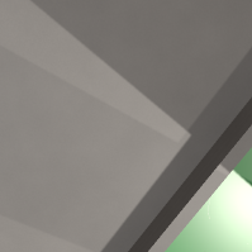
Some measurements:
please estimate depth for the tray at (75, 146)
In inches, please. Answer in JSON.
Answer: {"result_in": 8.6}
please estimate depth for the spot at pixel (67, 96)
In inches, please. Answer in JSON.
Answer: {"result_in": 8.2}
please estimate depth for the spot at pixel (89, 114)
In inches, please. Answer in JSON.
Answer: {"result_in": 8.4}
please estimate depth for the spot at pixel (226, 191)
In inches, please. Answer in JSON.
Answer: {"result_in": 9.9}
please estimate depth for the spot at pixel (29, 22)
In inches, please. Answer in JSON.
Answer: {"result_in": 7.5}
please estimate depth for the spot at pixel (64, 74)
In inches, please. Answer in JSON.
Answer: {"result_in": 8.0}
